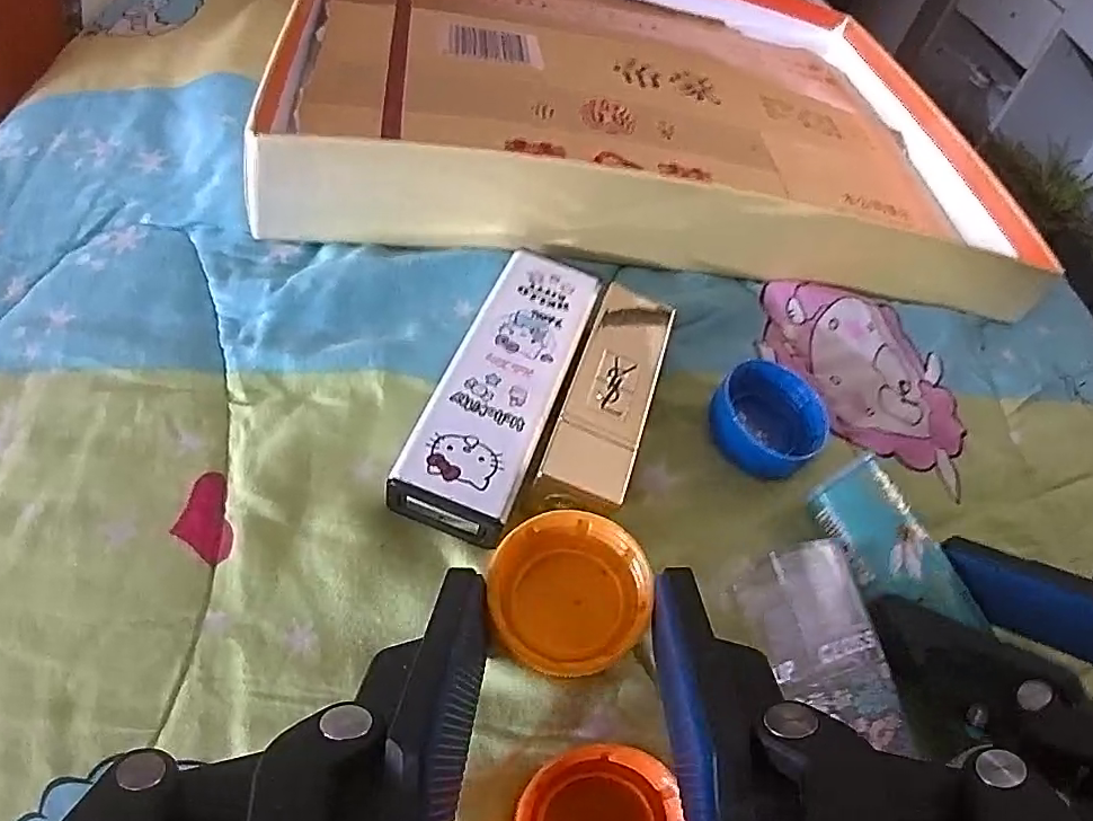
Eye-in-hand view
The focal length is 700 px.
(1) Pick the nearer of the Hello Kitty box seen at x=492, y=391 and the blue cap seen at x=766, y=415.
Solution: the Hello Kitty box
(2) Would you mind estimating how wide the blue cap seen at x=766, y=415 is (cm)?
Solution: 3.1 centimetres
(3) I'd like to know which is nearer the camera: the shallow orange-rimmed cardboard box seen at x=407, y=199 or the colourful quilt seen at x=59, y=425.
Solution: the colourful quilt
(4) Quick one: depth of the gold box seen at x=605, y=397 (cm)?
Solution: 15.2 centimetres
